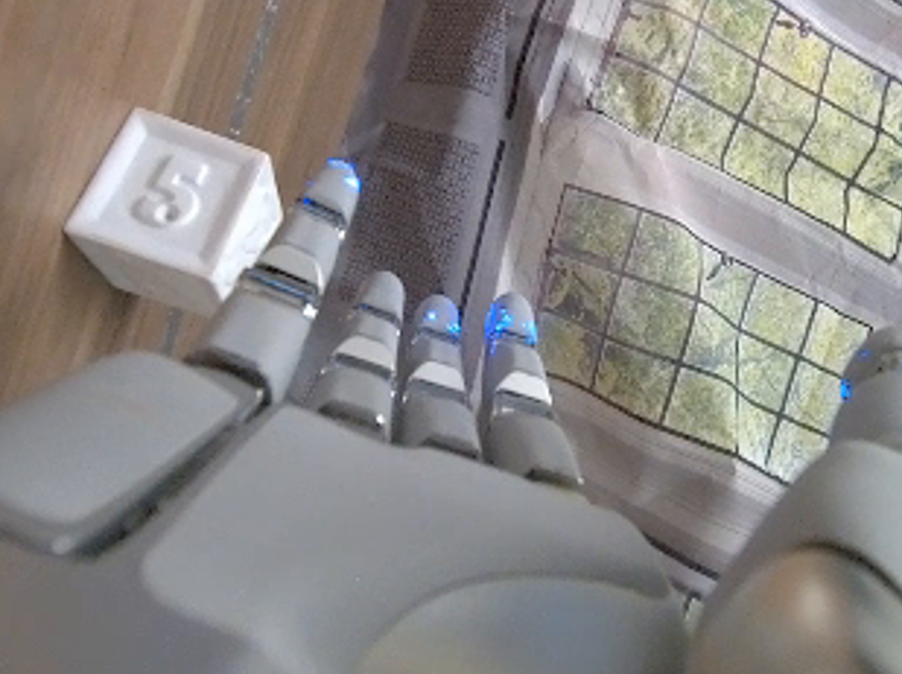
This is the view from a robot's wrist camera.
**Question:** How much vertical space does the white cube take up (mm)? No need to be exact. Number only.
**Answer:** 54

